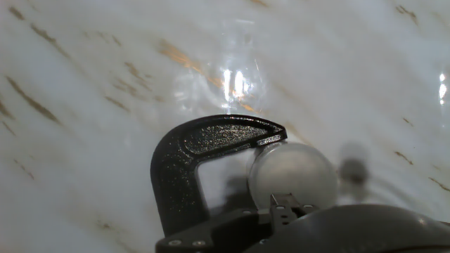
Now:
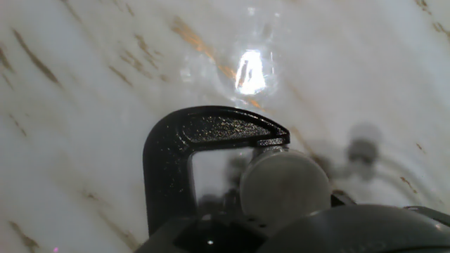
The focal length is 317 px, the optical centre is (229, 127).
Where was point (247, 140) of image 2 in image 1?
[247, 142]
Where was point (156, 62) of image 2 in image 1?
[148, 85]
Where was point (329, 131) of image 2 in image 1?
[322, 121]
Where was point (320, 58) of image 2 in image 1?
[301, 55]
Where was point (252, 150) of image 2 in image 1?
[253, 152]
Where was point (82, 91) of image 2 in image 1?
[82, 125]
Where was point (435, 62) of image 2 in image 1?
[407, 41]
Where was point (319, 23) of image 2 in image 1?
[294, 24]
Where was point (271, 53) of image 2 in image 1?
[255, 59]
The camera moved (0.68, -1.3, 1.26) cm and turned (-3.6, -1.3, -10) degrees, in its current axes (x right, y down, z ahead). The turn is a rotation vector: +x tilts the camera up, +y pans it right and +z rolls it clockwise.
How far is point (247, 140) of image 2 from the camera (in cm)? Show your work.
Match in image 1: (247, 142)
Lens distortion: small
With the camera's turn undone = (247, 142) rotated by (3.6, 1.3, 10) degrees = (253, 126)
Shift in y = 126 - 140 = -14 px
Pixels from centre = 126 - 127 = -1 px
Depth = (focal length × move down - pixels from centre × move ahead) / shift = (317 × (-1.3) - (-1) × 1.26) / (-14) = (-412.1 - (-1.26)) / (-14) = -410.84 / (-14) = 29.3 cm
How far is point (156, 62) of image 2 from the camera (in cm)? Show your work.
Match in image 1: (148, 85)
Lens distortion: small
With the camera's turn undone = (148, 85) rotated by (3.6, 1.3, 10) degrees = (165, 52)
Shift in y = 52 - 62 = -10 px
Pixels from centre = 52 - 127 = -75 px
Depth = (focal length × move down - pixels from centre × move ahead) / shift = (317 × (-1.3) - (-75) × 1.26) / (-10) = (-412.1 - (-94.5)) / (-10) = -317.6 / (-10) = 31.8 cm
